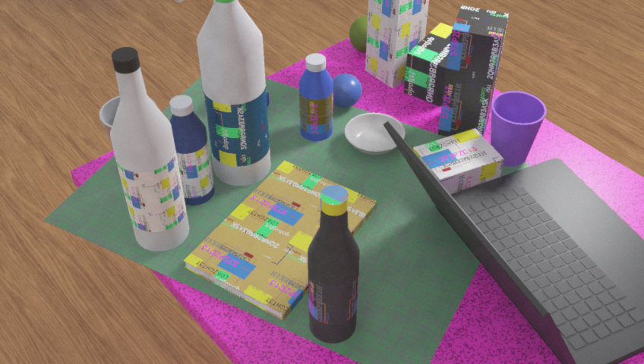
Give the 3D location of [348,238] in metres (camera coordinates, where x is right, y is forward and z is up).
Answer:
(0.029, 0.852, -0.063)

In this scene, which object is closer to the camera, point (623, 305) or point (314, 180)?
point (623, 305)

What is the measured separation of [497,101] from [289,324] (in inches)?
18.65

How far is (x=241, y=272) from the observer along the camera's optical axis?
1.018 metres

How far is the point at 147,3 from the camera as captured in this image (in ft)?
9.449

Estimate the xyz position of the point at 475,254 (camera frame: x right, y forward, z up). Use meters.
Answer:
(0.210, 1.053, -0.099)

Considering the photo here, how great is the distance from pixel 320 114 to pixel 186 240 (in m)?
0.291

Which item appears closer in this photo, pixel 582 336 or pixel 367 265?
pixel 582 336

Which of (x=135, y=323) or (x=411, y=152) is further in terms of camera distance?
(x=135, y=323)

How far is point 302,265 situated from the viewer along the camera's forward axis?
1.026 meters

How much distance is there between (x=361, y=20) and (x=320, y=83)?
26.6 cm

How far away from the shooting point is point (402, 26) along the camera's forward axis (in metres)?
1.257

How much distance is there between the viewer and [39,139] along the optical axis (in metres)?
2.315

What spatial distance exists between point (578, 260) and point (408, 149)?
0.300 meters

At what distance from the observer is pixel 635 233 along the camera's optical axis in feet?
3.518

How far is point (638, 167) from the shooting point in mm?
2222

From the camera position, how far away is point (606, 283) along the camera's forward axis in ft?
3.300
